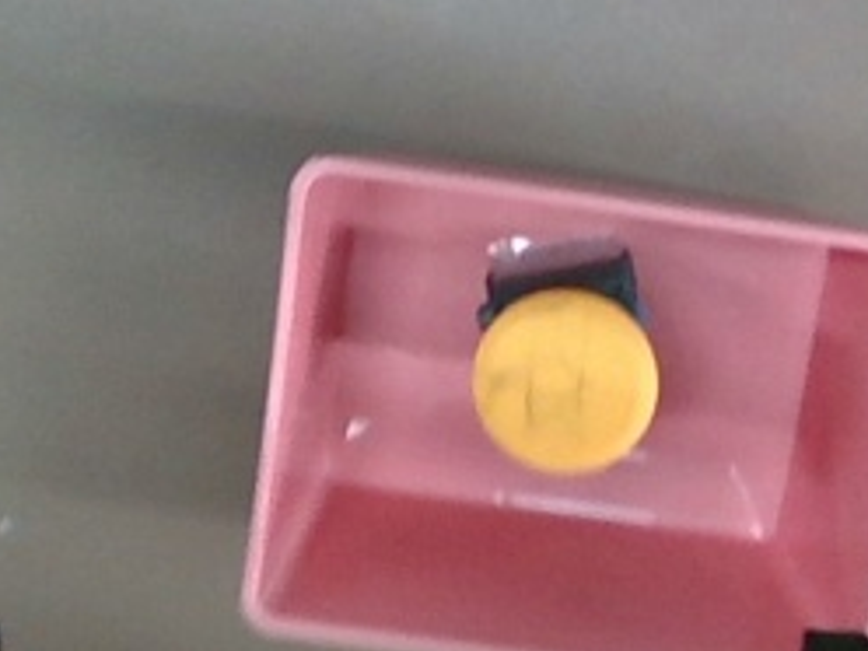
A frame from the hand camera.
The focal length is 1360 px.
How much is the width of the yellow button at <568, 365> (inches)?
It's about 1.5 in across.
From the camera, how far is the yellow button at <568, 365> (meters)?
I'd estimate 0.279 m.
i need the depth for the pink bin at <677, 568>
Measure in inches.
The depth is 13.9 in.
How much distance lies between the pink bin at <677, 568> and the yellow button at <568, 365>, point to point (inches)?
Looks like 4.1 in.
